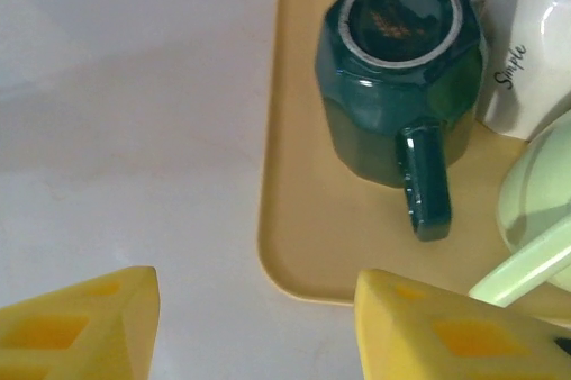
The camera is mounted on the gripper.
Question: If motion from the dark green mug at pixel (399, 69)'s position to the white mug at pixel (556, 7)'s position continued one more equal step, would it end up to the left or right of the white mug at pixel (556, 7)?
Answer: Right.

Question: Between the white mug at pixel (556, 7) and the dark green mug at pixel (399, 69), which would min() with key set to pixel x return, the white mug at pixel (556, 7) or the dark green mug at pixel (399, 69)?
Answer: The dark green mug.

Question: To slide the light green mug at pixel (556, 209) away from the centre of the photo, which side of it should I push, right or left?
Answer: Left.

